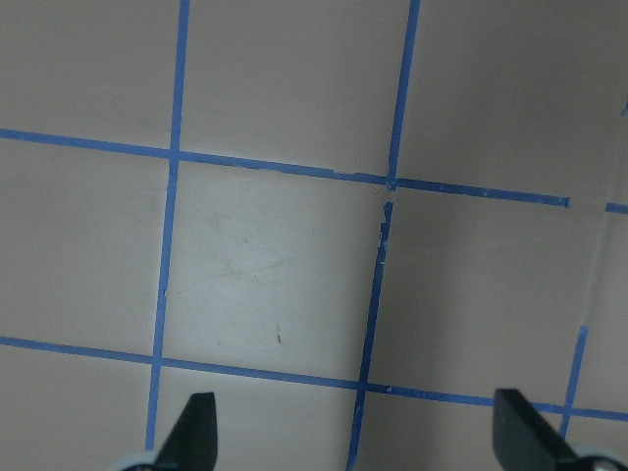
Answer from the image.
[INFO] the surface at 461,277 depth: 0.511 m
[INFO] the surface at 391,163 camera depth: 0.496 m
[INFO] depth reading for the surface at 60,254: 0.515 m
